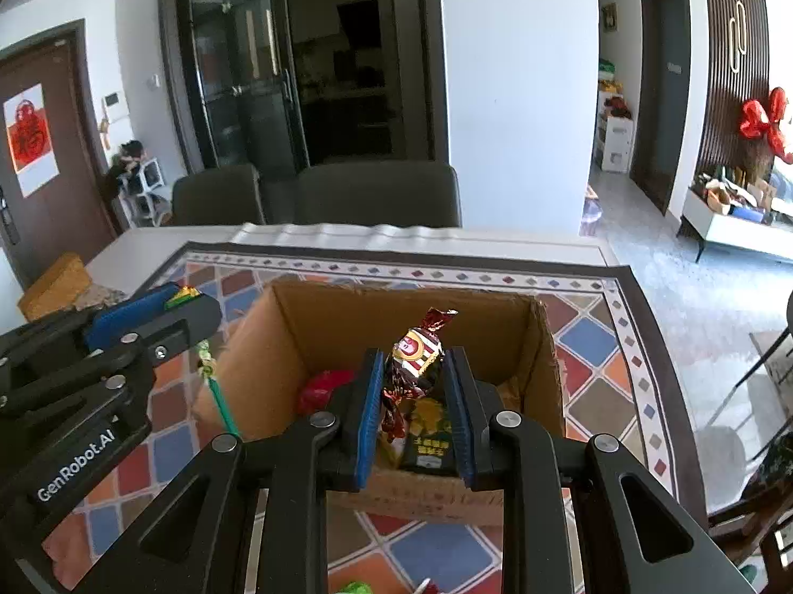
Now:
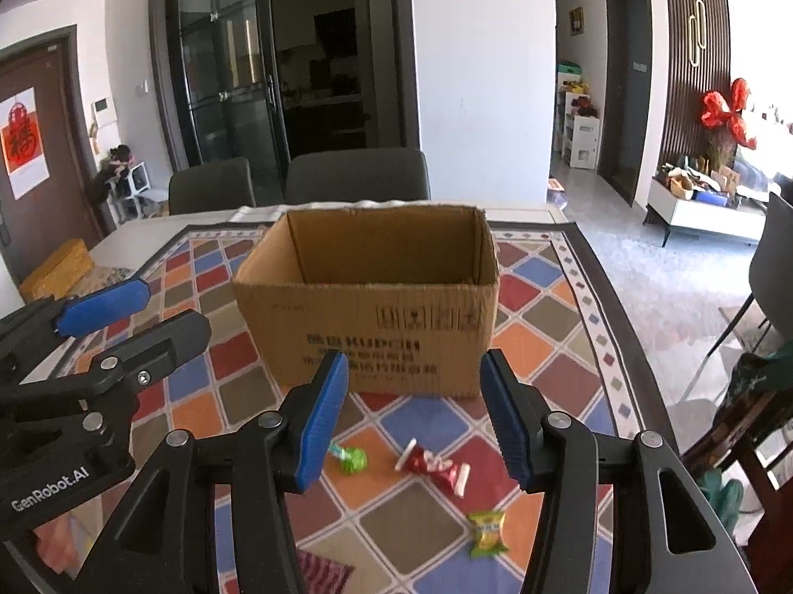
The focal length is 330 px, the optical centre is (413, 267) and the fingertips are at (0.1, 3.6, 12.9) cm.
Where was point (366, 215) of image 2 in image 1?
[379, 297]
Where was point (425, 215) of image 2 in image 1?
[464, 303]
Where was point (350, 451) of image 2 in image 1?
[353, 588]
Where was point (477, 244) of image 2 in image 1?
[530, 345]
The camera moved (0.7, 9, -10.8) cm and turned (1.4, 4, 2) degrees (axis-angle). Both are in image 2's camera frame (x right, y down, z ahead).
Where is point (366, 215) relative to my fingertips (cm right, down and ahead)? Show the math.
Same point in image 1: (379, 297)
Lens distortion: small
Corrected for the turn = (379, 297) rotated by (-1.4, -4, -2) degrees = (357, 307)
Disparity in y = 307 - 215 = 92 px
Pixels from centre = 307 - 267 = 40 px
Depth = (focal length · move down - pixels from centre · move ahead) / disparity = (330 · 9 - 40 · (-10.8)) / 92 = (2970 - (-432)) / 92 = 3402 / 92 = 37.0 cm
Right of the camera ≈ -5.4 cm
Down from the camera ≈ -6.0 cm
Offset = (right, down, depth) - fingertips = (-5.4, -6.0, 37.0) - (0.1, 3.6, 12.9) = (-5.5, -9.6, 24.1) cm
Between the fingers? no
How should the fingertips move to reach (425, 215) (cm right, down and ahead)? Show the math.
Same point in image 1: (464, 303)
Lens distortion: small
Corrected for the turn = (464, 303) rotated by (-1.4, -4, -2) degrees = (442, 309)
Disparity in y = 309 - 215 = 94 px
Pixels from centre = 309 - 267 = 42 px
Depth = (focal length · move down - pixels from centre · move ahead) / disparity = (330 · 9 - 42 · (-10.8)) / 94 = (2970 - (-453.6)) / 94 = 3423.6 / 94 = 36.4 cm
Right of the camera = (x - centre x) · depth / focal length = (425 - 413) · 36.4 / 330 = 1.3 cm
Down from the camera = (y - centre y) · depth / focal length = (215 - 267) · 36.4 / 330 = -5.7 cm
Offset = (right, down, depth) - fingertips = (1.3, -5.7, 36.4) - (0.1, 3.6, 12.9) = (1.2, -9.3, 23.5) cm
Between the fingers? no
